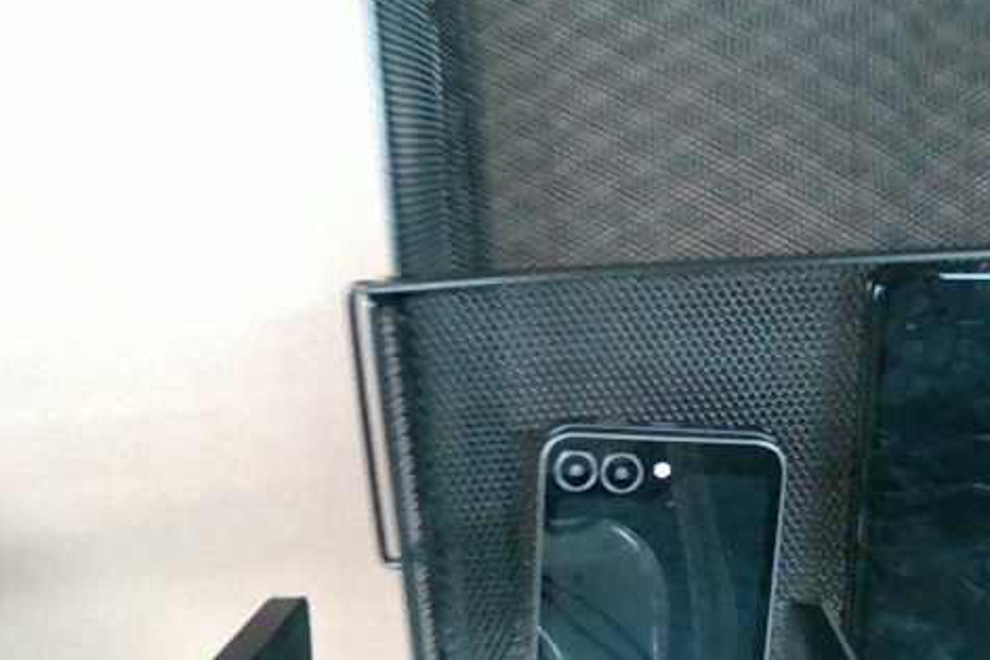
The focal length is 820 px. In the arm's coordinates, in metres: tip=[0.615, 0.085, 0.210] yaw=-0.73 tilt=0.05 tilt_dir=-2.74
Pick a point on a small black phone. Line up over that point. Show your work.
Small black phone: at (656, 513)
Where the gripper would land: (575, 482)
Gap right in the picture ≈ 0.025 m
Gap up in the picture ≈ -0.010 m
Picture right, in the arm's axes = (cos(yaw), sin(yaw)) = (cos(-0.73), sin(-0.73)) = (0.745, -0.667)
Picture up, in the arm's axes = (-sin(yaw), cos(yaw)) = (0.667, 0.745)
Move = gap right × picture right + gap up × picture up = 0.025 × (0.745, -0.667) + (-0.010) × (0.667, 0.745) = (0.012, -0.024) m
Target = tip + move = (0.615, 0.085) + (0.012, -0.024) = (0.627, 0.061) m
Distance to move = √(0.012² + (-0.024)²) = 0.027 m
Lined up already (within 0.02 m)? 0.027 ≥ 0.02, so no
